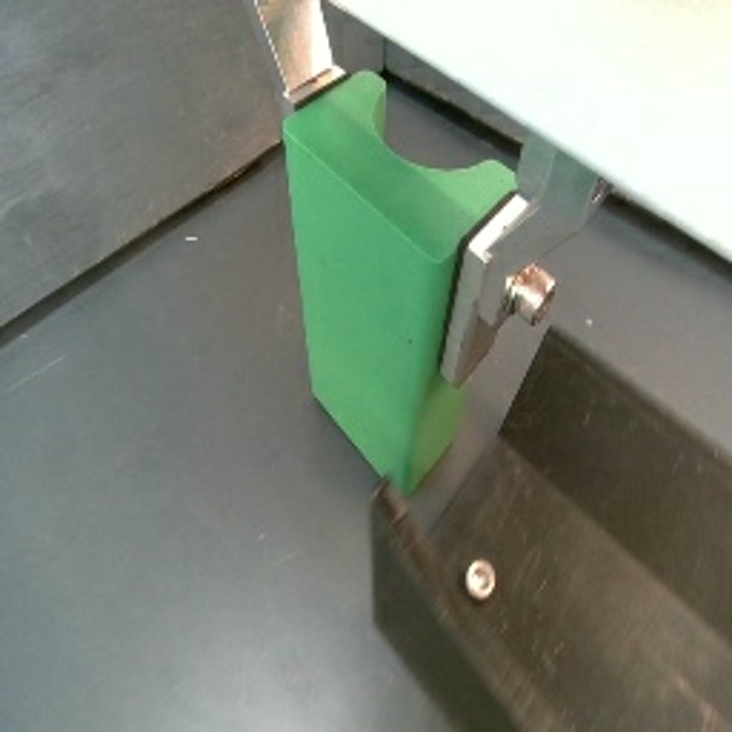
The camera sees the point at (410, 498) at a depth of 18.4 centimetres.
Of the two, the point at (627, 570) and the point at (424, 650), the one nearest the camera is the point at (424, 650).
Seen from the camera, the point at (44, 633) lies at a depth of 16.4 centimetres.
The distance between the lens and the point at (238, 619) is 16.4 centimetres.
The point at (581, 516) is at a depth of 17.0 centimetres.
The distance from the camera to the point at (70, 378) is 22.1 centimetres.
